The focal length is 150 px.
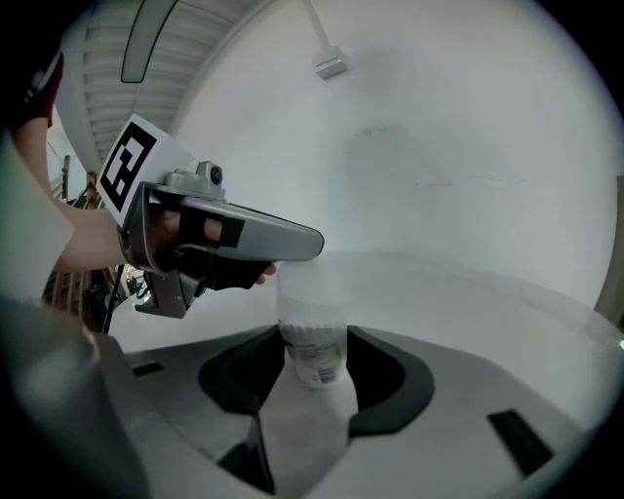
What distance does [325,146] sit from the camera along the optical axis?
355mm

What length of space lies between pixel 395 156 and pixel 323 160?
190mm

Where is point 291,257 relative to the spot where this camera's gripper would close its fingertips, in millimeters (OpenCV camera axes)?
(-10, -49, 2)

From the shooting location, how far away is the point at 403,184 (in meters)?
0.29

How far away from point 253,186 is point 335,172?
1.174ft

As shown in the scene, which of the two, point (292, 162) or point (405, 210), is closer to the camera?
point (405, 210)

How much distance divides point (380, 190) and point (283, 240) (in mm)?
321

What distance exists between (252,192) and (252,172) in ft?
0.28

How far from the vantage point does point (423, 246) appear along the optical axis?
0.31m

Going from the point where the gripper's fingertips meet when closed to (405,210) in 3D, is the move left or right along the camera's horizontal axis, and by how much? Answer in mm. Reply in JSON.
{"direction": "right", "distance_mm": 223}

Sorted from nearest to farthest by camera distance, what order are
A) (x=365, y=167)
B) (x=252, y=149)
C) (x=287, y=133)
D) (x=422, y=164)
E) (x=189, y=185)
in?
(x=189, y=185) < (x=422, y=164) < (x=365, y=167) < (x=287, y=133) < (x=252, y=149)

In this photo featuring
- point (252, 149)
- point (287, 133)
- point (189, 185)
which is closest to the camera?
point (189, 185)

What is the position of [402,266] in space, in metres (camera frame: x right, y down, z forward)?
(0.195, 0.032, 0.294)

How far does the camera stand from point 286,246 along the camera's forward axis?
0.10 metres

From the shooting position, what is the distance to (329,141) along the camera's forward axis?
34.5 centimetres

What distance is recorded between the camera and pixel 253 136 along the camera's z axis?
18.64 inches

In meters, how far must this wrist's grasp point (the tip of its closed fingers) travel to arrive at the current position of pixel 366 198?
0.34

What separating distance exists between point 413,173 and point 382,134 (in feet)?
0.39

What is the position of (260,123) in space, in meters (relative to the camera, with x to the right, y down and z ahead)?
(-0.199, -0.489, 0.435)

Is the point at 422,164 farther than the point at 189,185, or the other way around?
the point at 422,164

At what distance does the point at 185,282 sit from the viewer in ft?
0.32

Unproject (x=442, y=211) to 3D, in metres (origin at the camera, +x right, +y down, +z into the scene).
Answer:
(0.289, -0.090, 0.262)

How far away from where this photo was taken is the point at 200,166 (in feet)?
0.34

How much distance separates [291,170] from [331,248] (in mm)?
283

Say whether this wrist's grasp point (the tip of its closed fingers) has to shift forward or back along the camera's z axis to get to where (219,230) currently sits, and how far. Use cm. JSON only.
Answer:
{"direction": "back", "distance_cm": 2.2}

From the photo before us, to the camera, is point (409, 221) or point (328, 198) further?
point (328, 198)

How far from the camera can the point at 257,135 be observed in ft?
1.51
